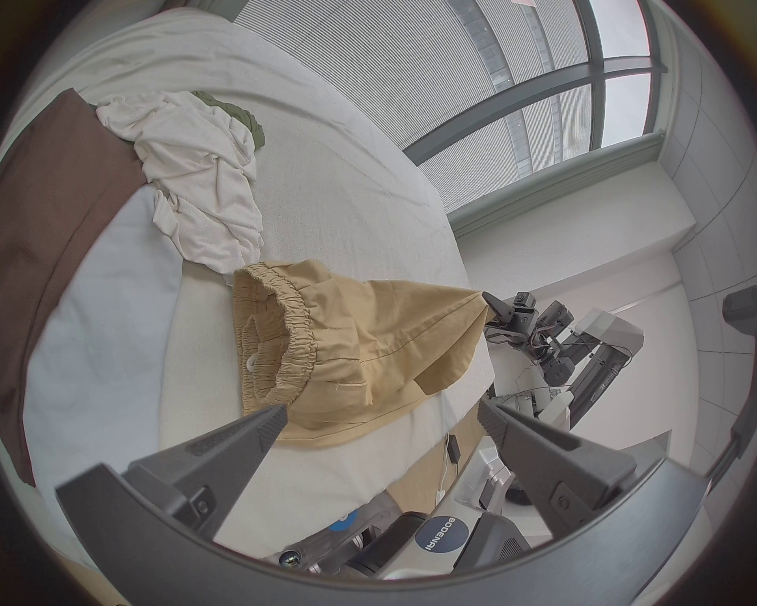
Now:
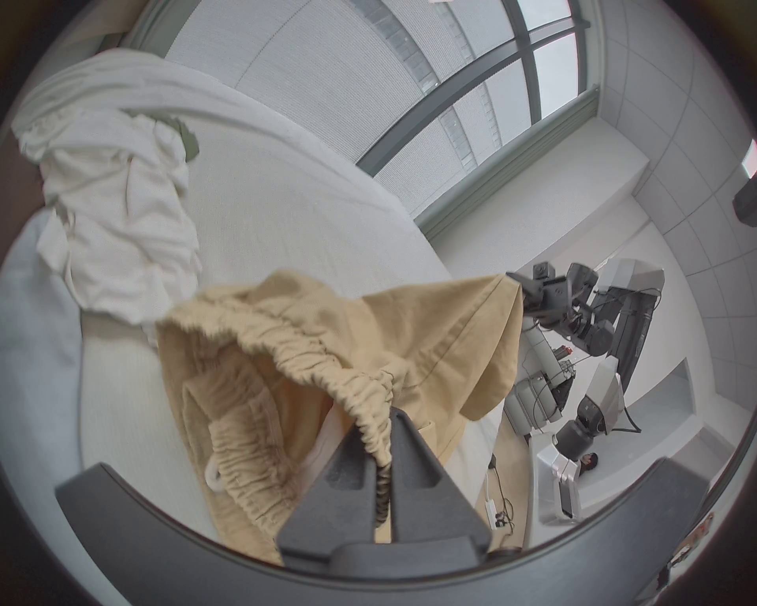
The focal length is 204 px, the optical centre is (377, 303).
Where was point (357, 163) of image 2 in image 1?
[409, 147]
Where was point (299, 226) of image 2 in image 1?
[334, 216]
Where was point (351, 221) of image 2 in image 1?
[379, 214]
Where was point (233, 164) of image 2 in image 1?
[290, 153]
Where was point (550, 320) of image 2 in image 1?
[516, 340]
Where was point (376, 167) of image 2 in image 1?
[423, 156]
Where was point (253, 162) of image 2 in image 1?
[307, 152]
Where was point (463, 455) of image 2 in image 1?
[414, 423]
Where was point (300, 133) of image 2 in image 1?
[354, 115]
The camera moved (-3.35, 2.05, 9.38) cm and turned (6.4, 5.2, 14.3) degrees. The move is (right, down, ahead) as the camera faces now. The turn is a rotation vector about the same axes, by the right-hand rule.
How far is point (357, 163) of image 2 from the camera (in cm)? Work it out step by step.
Same point in image 1: (409, 147)
Lens distortion: too large to triangulate
Estimated depth ~ 126.5 cm
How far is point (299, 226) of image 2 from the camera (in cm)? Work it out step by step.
Same point in image 1: (334, 216)
Lens distortion: small
With the camera's turn undone = (334, 216) rotated by (-6.4, -5.2, -14.3) degrees = (299, 255)
Shift in y = 255 - 226 = 29 px
Pixels from centre = 255 - 303 = -48 px
Depth = (focal length * move down - pixels from centre * move ahead) / shift = (204 * 2.05 - (-48) * 9.38) / 29 = (418.2 - (-450.24)) / 29 = 868.44 / 29 = 29.9 cm
